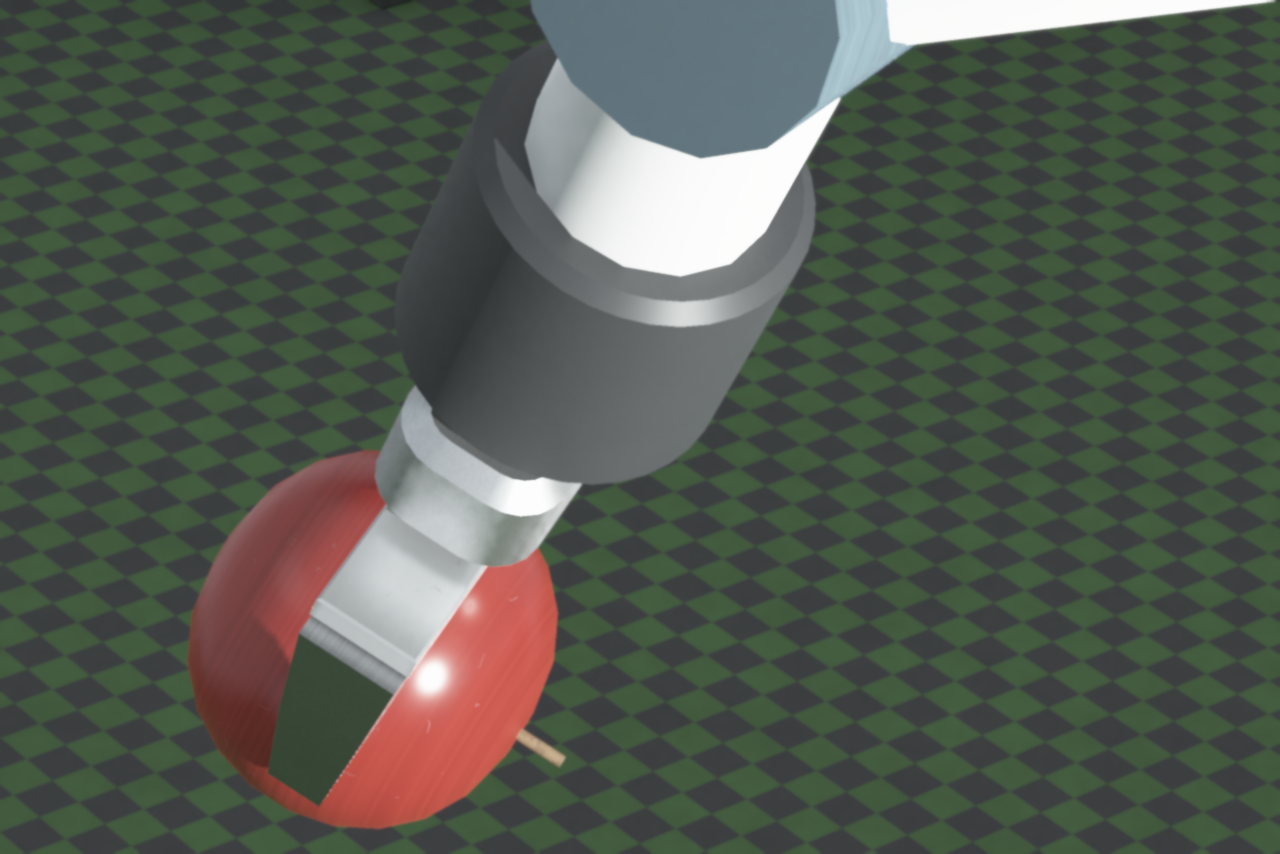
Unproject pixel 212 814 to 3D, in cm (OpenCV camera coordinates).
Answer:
(-23.5, 21.3, 293.2)

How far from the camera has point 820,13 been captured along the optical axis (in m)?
0.823

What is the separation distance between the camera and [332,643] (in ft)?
3.123

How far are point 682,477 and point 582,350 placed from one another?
2.370m

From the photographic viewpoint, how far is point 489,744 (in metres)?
1.032

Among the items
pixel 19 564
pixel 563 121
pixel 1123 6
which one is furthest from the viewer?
pixel 19 564

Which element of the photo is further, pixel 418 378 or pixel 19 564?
pixel 19 564

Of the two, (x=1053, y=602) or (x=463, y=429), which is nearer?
(x=463, y=429)

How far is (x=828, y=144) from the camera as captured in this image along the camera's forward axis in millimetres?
3682

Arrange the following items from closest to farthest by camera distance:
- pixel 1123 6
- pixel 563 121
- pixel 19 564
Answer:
pixel 1123 6 → pixel 563 121 → pixel 19 564

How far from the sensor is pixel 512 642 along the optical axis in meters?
1.027

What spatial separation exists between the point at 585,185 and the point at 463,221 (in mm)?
30

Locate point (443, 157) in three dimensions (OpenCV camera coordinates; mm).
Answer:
(-134, -183, 3631)

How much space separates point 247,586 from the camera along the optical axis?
3.359 feet

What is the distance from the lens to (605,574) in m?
3.174

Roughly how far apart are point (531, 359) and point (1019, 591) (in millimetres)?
2286

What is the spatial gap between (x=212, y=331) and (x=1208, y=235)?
687 mm

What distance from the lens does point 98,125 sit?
143.39 inches

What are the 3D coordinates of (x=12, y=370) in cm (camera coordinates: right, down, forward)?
(-39.3, -3.5, 334.4)

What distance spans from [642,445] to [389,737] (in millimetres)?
111

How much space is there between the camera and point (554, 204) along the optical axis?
0.902m

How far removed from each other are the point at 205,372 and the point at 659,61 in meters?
2.528

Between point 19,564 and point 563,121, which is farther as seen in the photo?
point 19,564
